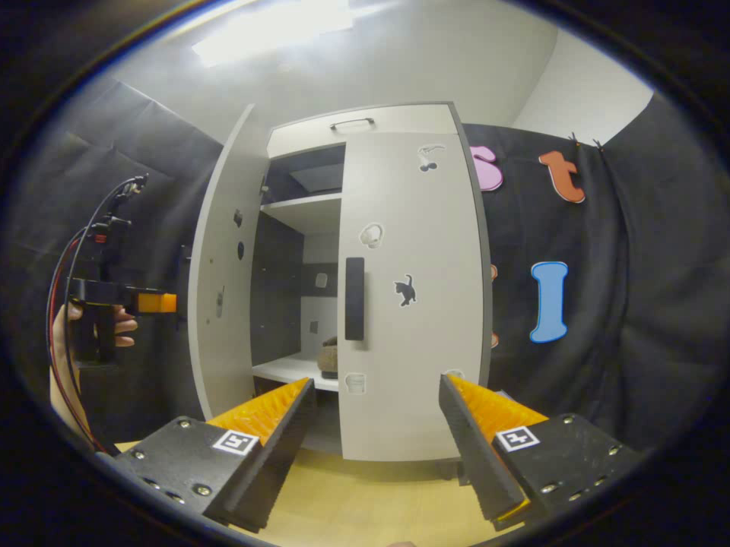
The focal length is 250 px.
Q: distance between the shoe cabinet at pixel (359, 122) and the spot at pixel (461, 183)?
31.0cm
How far into the scene is the spot at pixel (283, 355), counting from the camera?
63.9cm
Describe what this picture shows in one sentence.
A black and orange gripper faces a white cabinet with its left door open, in front of black curtains decorated with colourful letters, while a hand holds another device at the left.
depth from camera for the shoe cabinet at pixel (359, 122)
49.0cm
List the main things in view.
A white cabinet, stickers, two gripper jaws, colourful letters, black curtains, a hand holding a device, cables and a ceiling light.
So how far away from us is the spot at pixel (527, 360) in this picture?
65.2cm
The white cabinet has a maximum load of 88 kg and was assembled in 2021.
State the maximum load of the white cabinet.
88 kg
